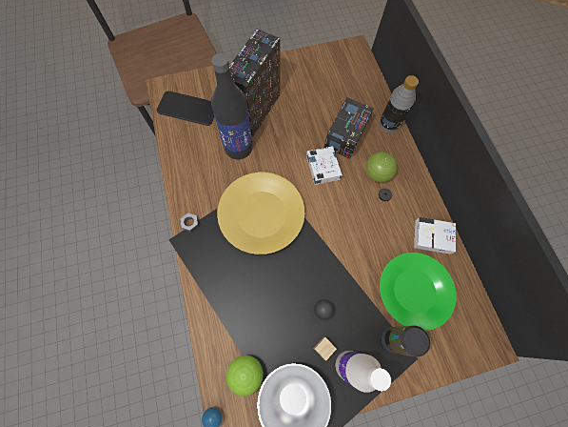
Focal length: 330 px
Input: I want the one farther from the camera, the plate at column 418, row 291 or the spot at column 558, row 264. Answer in JSON.
Output: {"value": "plate at column 418, row 291"}
Input: I want the one farther from the camera, the can at column 406, row 340 or the nut at column 186, row 219. Answer in JSON.
Output: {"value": "nut"}
Input: I want the one farther from the camera, the spot at column 427, row 320 or the spot at column 188, row 392. Answer in JSON.
Output: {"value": "spot at column 188, row 392"}
Input: I want the one farther from the camera, the spot at column 391, row 296 or the spot at column 198, row 117. Answer in JSON.
Output: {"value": "spot at column 198, row 117"}
Input: Could you work out the distance between the can at column 406, row 340 and the plate at column 418, row 291 (mm)? Answer in JSON.
Output: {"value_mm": 188}
Input: How far from the camera would you say the box at column 348, row 127 is (mm)? Answer in JSON.
Output: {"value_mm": 836}
Input: Guess how far the spot at column 254, row 215 is from the lens. In mm, please. Answer in JSON.
Output: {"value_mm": 819}
